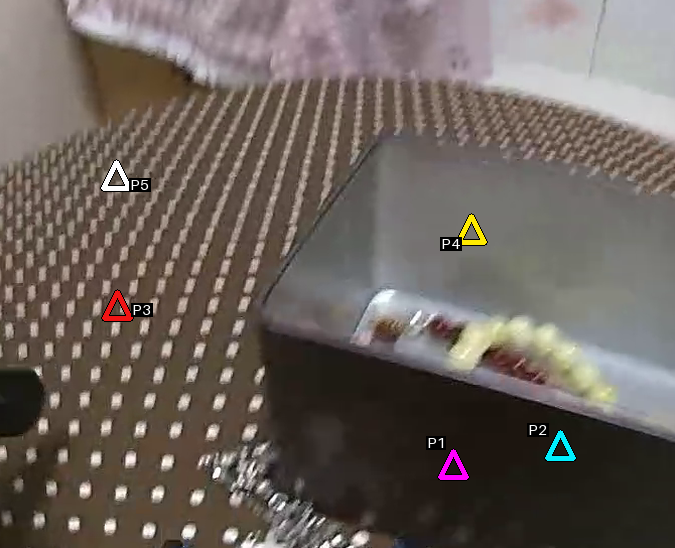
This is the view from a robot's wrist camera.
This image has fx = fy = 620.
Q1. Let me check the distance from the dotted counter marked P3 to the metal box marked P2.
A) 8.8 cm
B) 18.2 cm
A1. B) 18.2 cm

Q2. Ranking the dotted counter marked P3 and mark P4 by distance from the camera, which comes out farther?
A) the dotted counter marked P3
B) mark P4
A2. A) the dotted counter marked P3

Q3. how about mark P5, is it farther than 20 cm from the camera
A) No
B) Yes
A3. B) Yes

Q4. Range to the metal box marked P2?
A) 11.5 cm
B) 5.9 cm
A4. A) 11.5 cm

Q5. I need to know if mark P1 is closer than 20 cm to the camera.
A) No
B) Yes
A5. B) Yes

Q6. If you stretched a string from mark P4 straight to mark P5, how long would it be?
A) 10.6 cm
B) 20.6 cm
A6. B) 20.6 cm

